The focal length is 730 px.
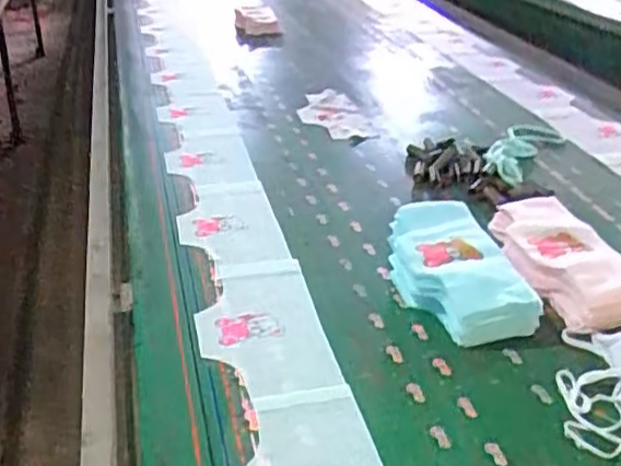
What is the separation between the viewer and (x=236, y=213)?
126.7cm

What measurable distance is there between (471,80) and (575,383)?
120.9cm

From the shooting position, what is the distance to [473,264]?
1024mm

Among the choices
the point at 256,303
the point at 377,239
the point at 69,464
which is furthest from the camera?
the point at 69,464

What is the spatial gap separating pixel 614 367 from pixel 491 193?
513mm

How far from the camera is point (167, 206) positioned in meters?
1.26

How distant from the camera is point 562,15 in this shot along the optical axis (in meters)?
1.97

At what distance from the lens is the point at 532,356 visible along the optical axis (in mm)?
959

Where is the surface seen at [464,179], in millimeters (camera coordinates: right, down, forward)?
(301, -104, 1420)

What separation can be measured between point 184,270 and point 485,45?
135.7 centimetres

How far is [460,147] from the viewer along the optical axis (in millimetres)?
1471

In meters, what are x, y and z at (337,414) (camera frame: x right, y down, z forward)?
(0.032, 0.213, 0.857)

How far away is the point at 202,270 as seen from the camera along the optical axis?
1133 mm

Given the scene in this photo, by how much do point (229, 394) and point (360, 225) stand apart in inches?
18.77

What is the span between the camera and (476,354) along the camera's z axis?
96.2cm

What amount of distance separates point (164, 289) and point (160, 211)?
0.558 feet

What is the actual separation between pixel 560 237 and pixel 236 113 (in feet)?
2.86

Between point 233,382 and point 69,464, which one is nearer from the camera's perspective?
point 233,382

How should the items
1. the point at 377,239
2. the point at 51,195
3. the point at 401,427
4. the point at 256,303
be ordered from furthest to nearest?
the point at 51,195 → the point at 377,239 → the point at 256,303 → the point at 401,427

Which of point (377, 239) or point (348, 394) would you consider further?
point (377, 239)

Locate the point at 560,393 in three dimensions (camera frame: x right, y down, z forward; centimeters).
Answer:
(30.5, 19.5, 88.1)

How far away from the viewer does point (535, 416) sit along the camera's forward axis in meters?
0.86

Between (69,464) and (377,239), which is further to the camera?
(69,464)
